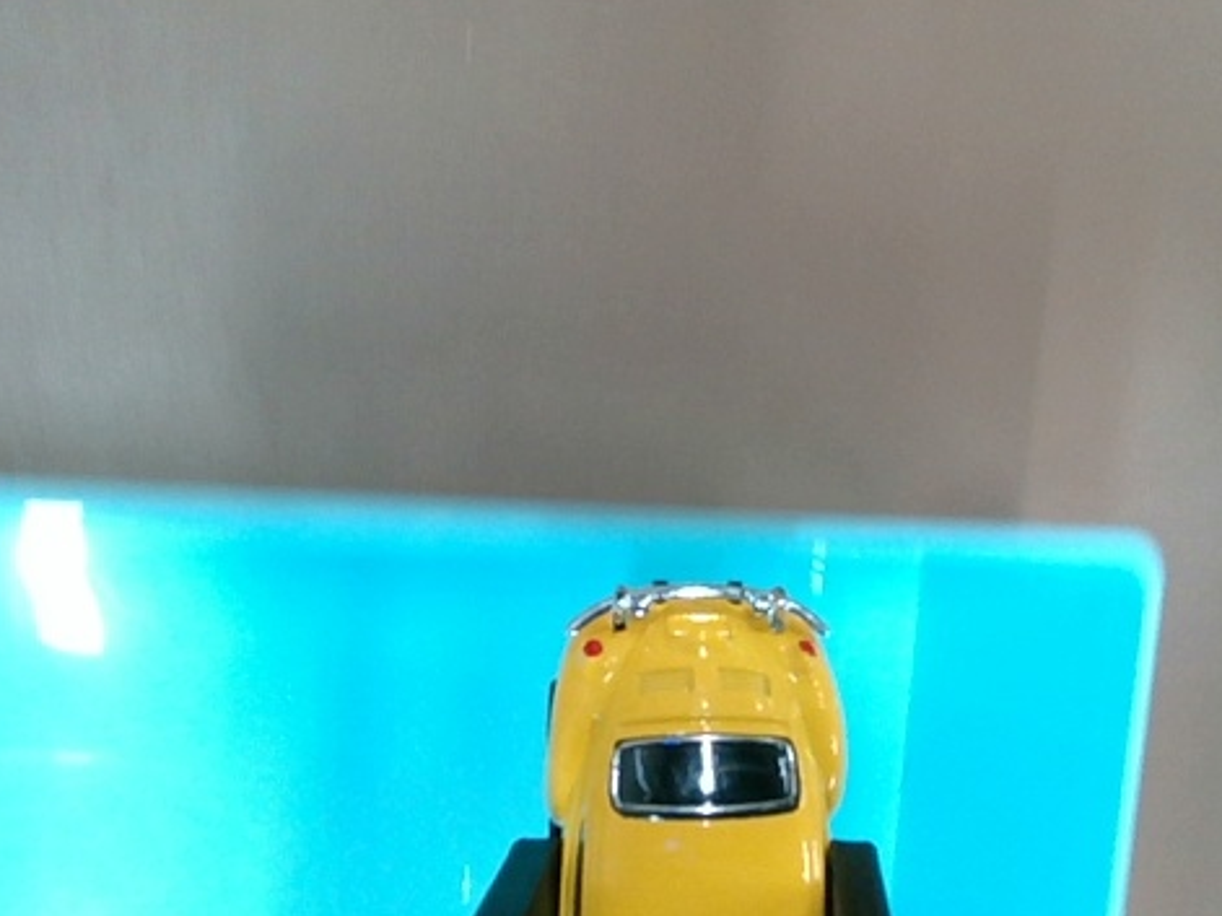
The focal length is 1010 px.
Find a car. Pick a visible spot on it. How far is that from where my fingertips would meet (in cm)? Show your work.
Where the fingertips would meet: at (692, 897), depth ~ 16.4 cm
Car: at (699, 725), depth ~ 14.3 cm
Forward = object depth - fingertip depth = 14.3 - 16.4 = -2.1 cm
Right of the fingertips ~ 0.2 cm
Down from the fingertips ~ -3.3 cm
Distance = sqrt(forward**2 + right**2 + down**2) = sqrt((-2.1)**2 + 0.2**2 + (-3.3)**2) = 3.9 cm
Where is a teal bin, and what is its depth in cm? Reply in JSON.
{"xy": [232, 727], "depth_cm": 24.9}
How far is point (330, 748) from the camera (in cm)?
25.9
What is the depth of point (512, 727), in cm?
27.7
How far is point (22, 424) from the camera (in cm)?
22.7
